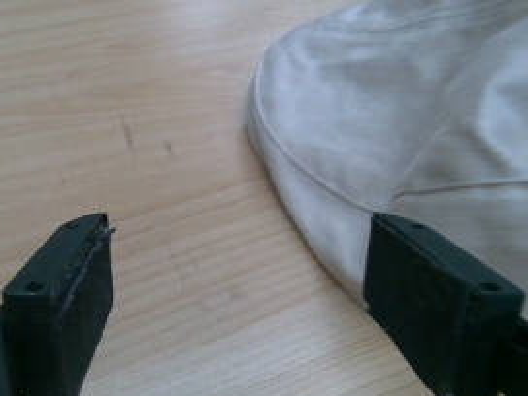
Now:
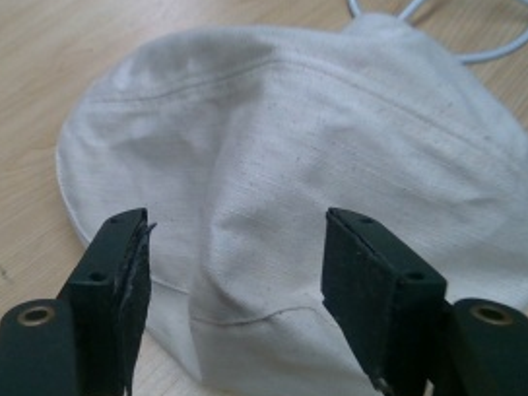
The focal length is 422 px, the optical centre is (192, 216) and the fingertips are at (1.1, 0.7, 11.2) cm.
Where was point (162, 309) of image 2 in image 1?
[328, 217]
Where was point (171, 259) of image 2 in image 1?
[359, 171]
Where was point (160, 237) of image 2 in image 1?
[351, 150]
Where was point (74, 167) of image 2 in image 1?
[277, 75]
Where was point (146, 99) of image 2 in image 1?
[375, 32]
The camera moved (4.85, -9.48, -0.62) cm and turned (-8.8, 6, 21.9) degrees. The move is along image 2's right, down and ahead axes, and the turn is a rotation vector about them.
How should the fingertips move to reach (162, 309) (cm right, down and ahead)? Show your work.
Match in image 1: (328, 217)
Lens distortion: small
Corrected for the turn = (328, 217) rotated by (8.8, -6, -21.9) degrees = (262, 112)
Parallax in y = 112 - 309 = -197 px
Pixels from centre = 112 - 216 = -104 px
Depth = (focal length * move down - pixels from centre * move ahead) / parallax = (422 * (-9.48) - (-104) * (-0.62)) / (-197) = (-4000.56 - 64.48) / (-197) = -4065.04 / (-197) = 20.6 cm
Right of the camera = (x - centre x) * depth / focal length = (162 - 192) * 20.6 / 422 = -1.5 cm
Down from the camera = (y - centre y) * depth / focal length = (309 - 216) * 20.6 / 422 = 4.5 cm
Offset = (right, down, depth) - fingertips = (-1.5, 4.5, 20.6) - (1.1, 0.7, 11.2) = (-2.6, 3.8, 9.4) cm
Would closing now pinch that exact spot? no
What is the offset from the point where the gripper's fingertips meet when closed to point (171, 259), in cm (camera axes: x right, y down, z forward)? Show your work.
Match in image 1: (359, 171)
Lens distortion: small
Corrected for the turn = (359, 171) rotated by (8.8, -6, -21.9) degrees = (275, 56)
Parallax in y = 56 - 259 = -203 px
Pixels from centre = 56 - 216 = -160 px
Depth = (focal length * move down - pixels from centre * move ahead) / parallax = (422 * (-9.48) - (-160) * (-0.62)) / (-203) = (-4000.56 - 99.2) / (-203) = -4099.76 / (-203) = 20.2 cm
Right of the camera = (x - centre x) * depth / focal length = (171 - 192) * 20.2 / 422 = -1.0 cm
Down from the camera = (y - centre y) * depth / focal length = (259 - 216) * 20.2 / 422 = 2.1 cm
Offset = (right, down, depth) - fingertips = (-1.0, 2.1, 20.2) - (1.1, 0.7, 11.2) = (-2.1, 1.4, 9.0) cm
Would closing now pinch that exact spot? no
